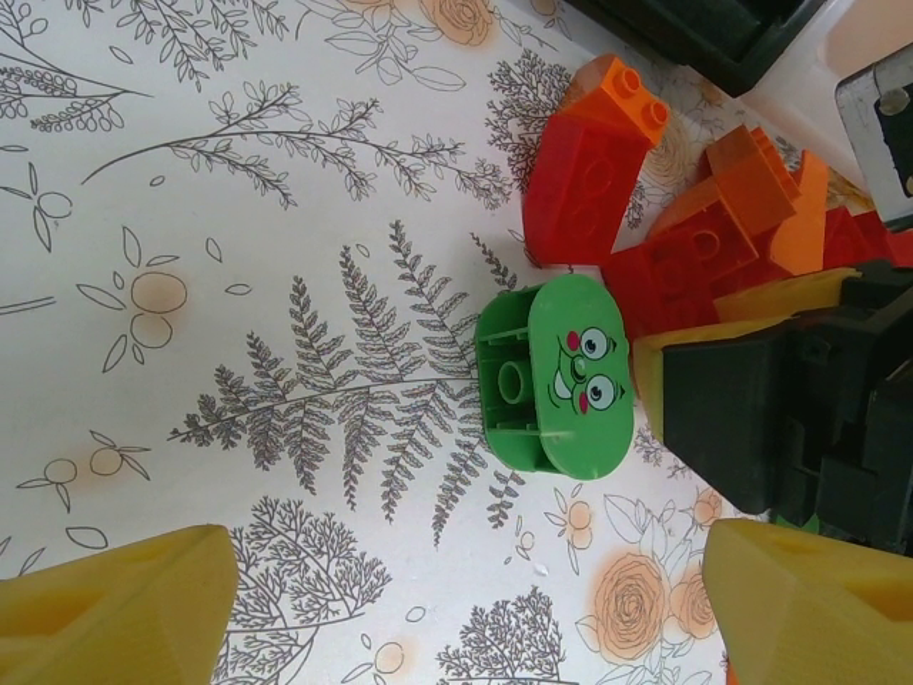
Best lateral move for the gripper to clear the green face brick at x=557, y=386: left.
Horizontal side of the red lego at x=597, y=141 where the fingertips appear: left
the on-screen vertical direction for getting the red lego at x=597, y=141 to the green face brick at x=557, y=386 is down
